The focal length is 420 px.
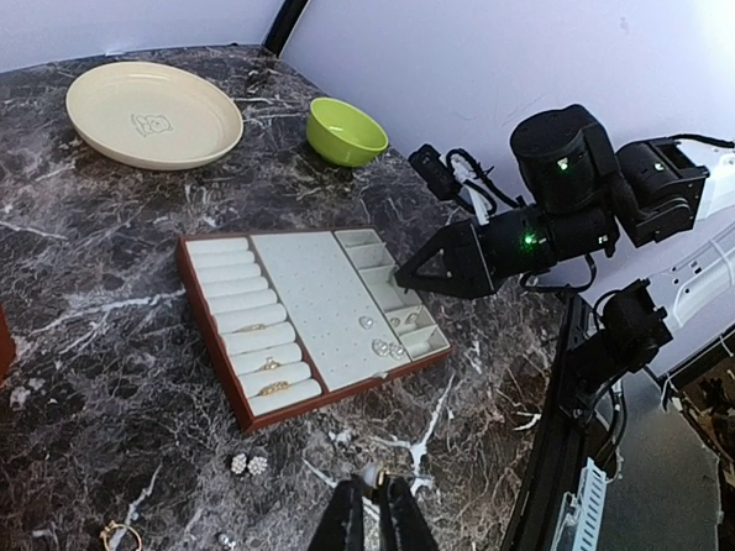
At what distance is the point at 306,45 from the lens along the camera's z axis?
746mm

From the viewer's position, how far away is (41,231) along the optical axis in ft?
0.851

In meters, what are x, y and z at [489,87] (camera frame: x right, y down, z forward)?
(0.200, -0.306, 0.625)

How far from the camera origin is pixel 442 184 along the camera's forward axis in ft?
1.212

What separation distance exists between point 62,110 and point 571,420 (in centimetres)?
66.7

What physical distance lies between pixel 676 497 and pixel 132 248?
0.768 metres

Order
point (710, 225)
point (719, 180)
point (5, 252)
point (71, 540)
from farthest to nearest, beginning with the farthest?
1. point (710, 225)
2. point (719, 180)
3. point (5, 252)
4. point (71, 540)

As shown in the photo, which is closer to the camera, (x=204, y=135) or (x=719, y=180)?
(x=719, y=180)

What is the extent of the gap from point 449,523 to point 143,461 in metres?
0.227

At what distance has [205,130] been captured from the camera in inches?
16.94

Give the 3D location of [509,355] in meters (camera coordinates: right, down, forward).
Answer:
(0.166, 0.093, 0.471)

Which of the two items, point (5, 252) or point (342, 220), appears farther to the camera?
point (342, 220)

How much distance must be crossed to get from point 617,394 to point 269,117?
616mm

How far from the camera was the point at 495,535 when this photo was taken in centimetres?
29.9

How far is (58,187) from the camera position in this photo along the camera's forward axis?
0.290 metres

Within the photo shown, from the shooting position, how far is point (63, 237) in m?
0.268

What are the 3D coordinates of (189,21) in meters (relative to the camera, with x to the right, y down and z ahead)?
(-0.281, -0.402, 0.548)

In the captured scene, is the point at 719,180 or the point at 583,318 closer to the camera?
the point at 719,180

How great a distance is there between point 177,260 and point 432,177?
230 mm

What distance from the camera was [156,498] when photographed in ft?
0.662

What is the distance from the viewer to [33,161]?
289 mm

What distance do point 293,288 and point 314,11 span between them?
64.2cm

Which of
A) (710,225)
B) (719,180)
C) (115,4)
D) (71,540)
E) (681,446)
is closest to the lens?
(71,540)
